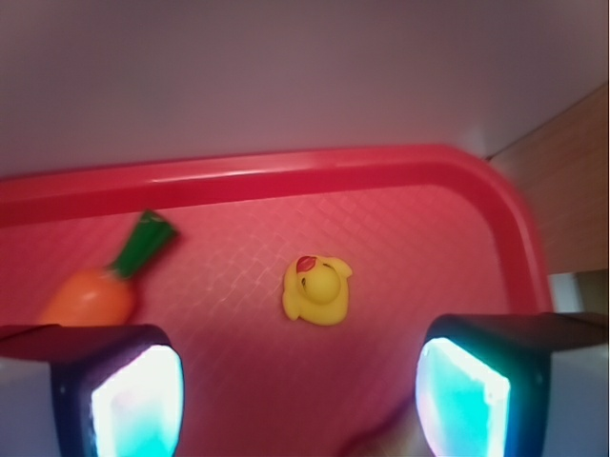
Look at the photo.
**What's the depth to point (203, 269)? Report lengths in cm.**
17 centimetres

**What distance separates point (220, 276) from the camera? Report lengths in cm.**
17 centimetres

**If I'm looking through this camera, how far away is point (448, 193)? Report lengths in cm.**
20 centimetres

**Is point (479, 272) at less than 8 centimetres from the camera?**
nope

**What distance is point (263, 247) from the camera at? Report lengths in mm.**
177 millimetres

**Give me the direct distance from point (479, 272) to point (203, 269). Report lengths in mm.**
167 millimetres

